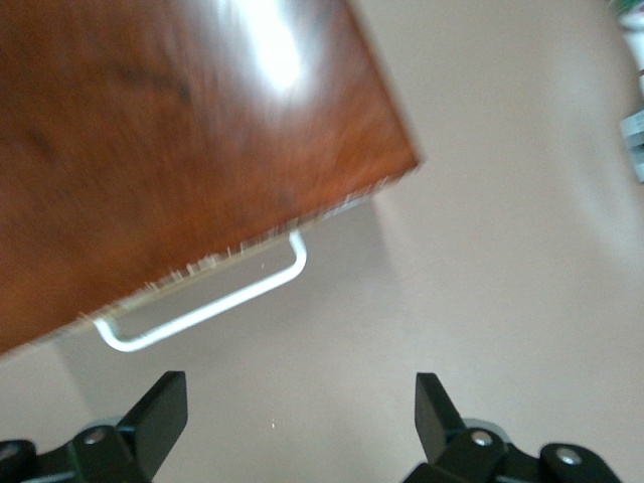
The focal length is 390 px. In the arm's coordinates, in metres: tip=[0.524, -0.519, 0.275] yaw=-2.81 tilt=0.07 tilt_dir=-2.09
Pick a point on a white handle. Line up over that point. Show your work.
White handle: pixel (285, 276)
Spot straight below the gripper: (302, 290)
Offset right in the picture ≈ -0.019 m
Offset up in the picture ≈ 0.017 m
Picture right, in the arm's axes = (cos(yaw), sin(yaw)) = (cos(-2.81), sin(-2.81)) = (-0.946, -0.326)
Picture up, in the arm's axes = (-sin(yaw), cos(yaw)) = (0.326, -0.946)
Move = offset right * picture right + offset up * picture up = -0.019 * (-0.946, -0.326) + 0.017 * (0.326, -0.946) = (0.024, -0.010) m
Target = tip + move = (0.524, -0.519) + (0.024, -0.010) = (0.548, -0.529) m
Length of the move = sqrt(0.024^2 + (-0.010)^2) = 0.026 m
Lined up to begin with (within 0.02 m)? 0.026 >= 0.02, so no
